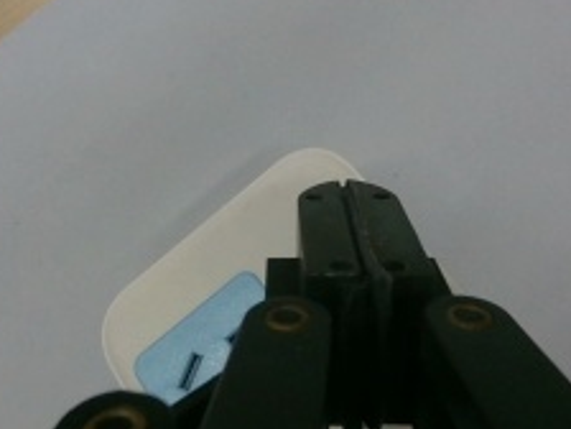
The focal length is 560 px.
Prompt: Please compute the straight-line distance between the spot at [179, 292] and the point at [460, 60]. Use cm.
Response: 10.0 centimeters

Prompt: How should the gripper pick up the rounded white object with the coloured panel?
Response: Open the jaws, line them up across its narrower side, and close them gently on its edges.

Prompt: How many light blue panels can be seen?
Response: One light blue panel can be seen.

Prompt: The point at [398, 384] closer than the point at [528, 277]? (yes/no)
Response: yes

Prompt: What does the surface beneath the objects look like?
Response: It is a plain, pale greyish surface.

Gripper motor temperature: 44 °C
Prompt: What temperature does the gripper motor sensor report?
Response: 44 °C

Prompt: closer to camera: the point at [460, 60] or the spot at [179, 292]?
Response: the spot at [179, 292]

